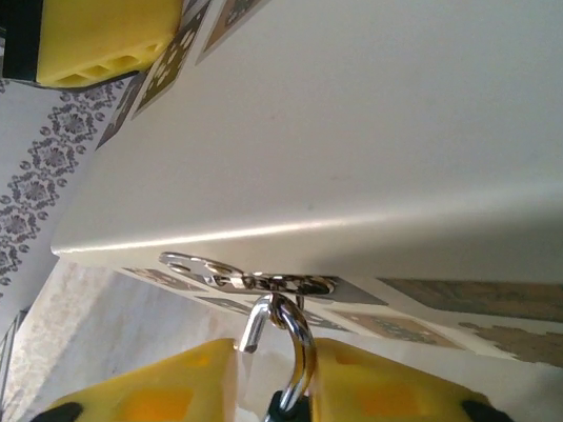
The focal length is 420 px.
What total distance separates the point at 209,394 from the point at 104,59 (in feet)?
0.42

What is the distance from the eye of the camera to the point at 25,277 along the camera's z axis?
0.64 metres

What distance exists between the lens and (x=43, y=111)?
23.68 inches

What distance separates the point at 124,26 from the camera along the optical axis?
143 mm

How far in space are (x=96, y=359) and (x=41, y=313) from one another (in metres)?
0.28

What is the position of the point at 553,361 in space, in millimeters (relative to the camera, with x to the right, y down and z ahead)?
(56, 31, 87)

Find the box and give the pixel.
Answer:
(405,103)

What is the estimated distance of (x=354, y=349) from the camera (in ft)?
0.28

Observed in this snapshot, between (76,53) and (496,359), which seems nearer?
(496,359)

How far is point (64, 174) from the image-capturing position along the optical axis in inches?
25.00

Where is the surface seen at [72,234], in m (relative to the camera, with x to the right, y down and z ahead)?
(-0.074, 0.008, 0.143)

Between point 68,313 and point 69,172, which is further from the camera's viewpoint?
point 69,172

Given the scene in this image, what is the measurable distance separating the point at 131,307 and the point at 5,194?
0.45 meters

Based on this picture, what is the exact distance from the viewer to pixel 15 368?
0.49 meters

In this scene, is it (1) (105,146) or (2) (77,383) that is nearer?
(1) (105,146)

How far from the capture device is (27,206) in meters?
0.62

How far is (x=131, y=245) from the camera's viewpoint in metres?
0.10

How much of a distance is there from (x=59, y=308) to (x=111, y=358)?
22.1cm
